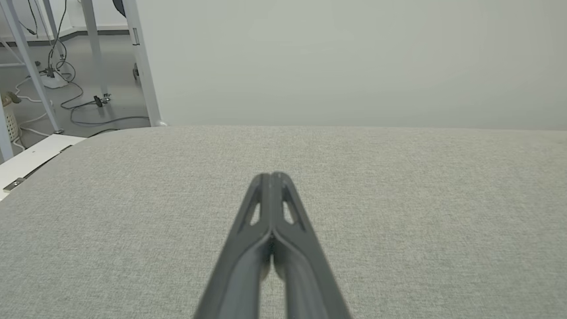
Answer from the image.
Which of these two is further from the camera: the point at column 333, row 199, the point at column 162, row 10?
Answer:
The point at column 162, row 10.
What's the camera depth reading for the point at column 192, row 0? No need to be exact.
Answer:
Approx. 605mm.
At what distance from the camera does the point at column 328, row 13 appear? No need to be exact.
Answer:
Approx. 601mm.
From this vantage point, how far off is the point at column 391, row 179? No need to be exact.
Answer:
Approx. 345mm.
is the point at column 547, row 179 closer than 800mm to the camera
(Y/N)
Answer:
Y.
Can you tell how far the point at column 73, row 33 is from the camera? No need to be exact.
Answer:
Approx. 2713mm.
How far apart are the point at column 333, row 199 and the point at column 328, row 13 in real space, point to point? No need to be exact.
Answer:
Approx. 420mm.
